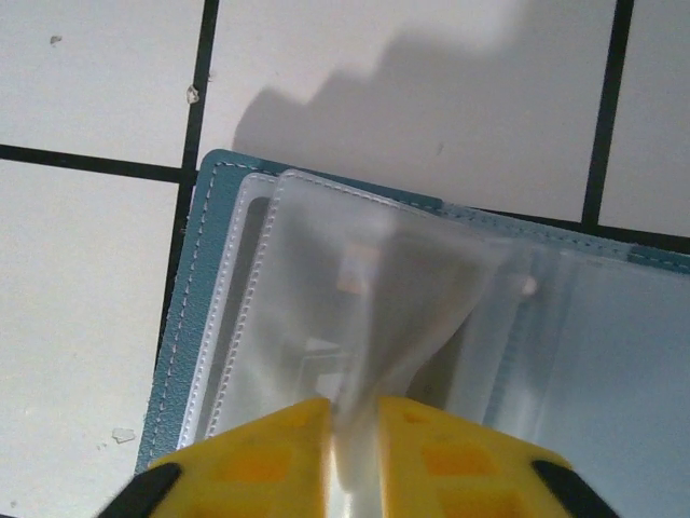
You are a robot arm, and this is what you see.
How far away from the viewer does the spot at x=25, y=452 sit, in cm? -> 11.5
whats closer to the camera the spot at x=304, y=368 or the spot at x=416, y=477 -> spot at x=416, y=477
For the log: distance between the spot at x=569, y=343 and the spot at x=49, y=147, in cm? -> 14.2
Tell me the distance between the camera and the spot at x=49, y=147. Give it in cm. -> 11.3
Estimate how far the spot at x=330, y=342 lies from the spot at x=416, y=477 in the physical scene. Give it in cm. -> 4.0
